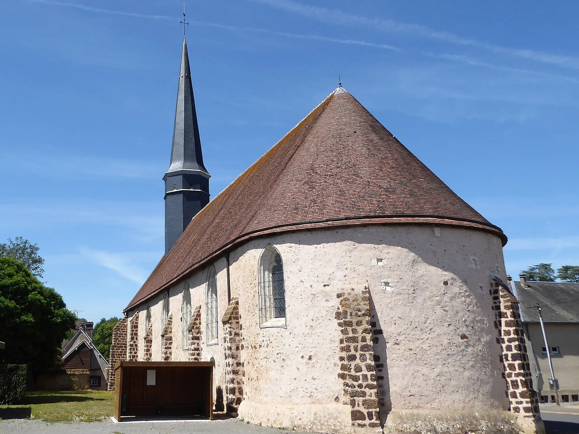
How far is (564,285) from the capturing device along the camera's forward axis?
32.6m

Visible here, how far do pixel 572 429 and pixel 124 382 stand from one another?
40.1 ft

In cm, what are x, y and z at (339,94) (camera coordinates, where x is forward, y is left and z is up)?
(1857, -166, 411)

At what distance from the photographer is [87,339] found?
160ft

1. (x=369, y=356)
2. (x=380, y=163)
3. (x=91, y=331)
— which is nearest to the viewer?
(x=369, y=356)

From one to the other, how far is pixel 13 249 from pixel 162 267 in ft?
79.8

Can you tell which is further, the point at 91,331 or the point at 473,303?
the point at 91,331

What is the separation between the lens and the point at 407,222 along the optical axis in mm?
13718

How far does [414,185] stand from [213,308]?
7706mm

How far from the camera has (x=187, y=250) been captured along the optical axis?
23809 millimetres

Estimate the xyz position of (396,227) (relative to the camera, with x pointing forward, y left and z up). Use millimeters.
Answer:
(13787, -2648, -260)

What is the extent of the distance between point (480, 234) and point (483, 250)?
45cm

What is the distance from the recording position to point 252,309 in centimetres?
1483

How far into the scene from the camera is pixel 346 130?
16.7 meters

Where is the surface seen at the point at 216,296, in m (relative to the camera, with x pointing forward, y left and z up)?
(18.07, 2.39, -2.59)

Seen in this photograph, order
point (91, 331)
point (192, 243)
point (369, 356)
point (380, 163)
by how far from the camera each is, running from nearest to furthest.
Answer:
point (369, 356), point (380, 163), point (192, 243), point (91, 331)

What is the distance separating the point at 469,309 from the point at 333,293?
3388 millimetres

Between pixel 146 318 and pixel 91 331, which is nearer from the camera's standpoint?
pixel 146 318

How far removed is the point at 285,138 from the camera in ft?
73.6

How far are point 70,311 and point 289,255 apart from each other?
2097 centimetres

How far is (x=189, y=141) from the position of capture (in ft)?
108

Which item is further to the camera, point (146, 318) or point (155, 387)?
point (146, 318)

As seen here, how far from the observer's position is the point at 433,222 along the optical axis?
13.8 m
